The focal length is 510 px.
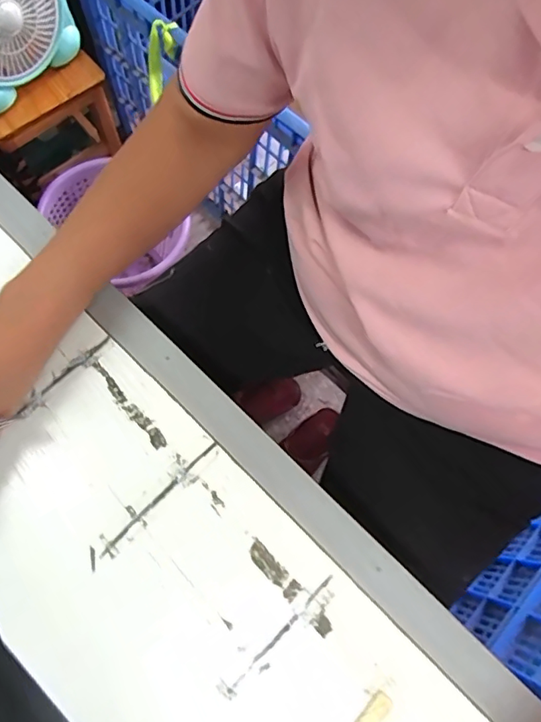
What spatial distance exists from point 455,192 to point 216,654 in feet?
1.000

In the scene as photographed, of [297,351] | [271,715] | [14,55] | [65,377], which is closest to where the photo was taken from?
[271,715]

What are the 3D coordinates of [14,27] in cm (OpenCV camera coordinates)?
(-38.0, -49.4, 68.7)

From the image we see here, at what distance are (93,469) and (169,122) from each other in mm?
261

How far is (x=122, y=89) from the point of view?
1.073 m

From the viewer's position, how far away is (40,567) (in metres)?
0.336

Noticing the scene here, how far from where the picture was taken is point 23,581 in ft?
1.088

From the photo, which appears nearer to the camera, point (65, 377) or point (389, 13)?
point (389, 13)

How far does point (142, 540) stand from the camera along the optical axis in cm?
34.8

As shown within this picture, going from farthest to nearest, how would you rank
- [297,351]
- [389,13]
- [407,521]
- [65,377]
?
[297,351] → [407,521] → [65,377] → [389,13]

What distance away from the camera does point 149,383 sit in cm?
37.5

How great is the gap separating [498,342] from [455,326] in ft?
0.082

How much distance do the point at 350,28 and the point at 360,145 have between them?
0.054 meters

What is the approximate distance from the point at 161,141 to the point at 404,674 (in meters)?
0.397

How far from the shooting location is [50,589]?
1.093 feet

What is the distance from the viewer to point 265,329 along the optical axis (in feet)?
1.800

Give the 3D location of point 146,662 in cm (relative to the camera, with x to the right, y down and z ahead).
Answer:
(-7.9, 18.7, 33.2)

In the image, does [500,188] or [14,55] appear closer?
[500,188]

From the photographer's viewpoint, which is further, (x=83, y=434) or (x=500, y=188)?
(x=83, y=434)

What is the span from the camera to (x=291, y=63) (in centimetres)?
27.5

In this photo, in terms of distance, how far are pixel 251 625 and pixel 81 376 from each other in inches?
8.07

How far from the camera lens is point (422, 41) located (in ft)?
0.695

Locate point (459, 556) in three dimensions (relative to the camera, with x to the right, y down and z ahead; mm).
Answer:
(170, 175, 500)
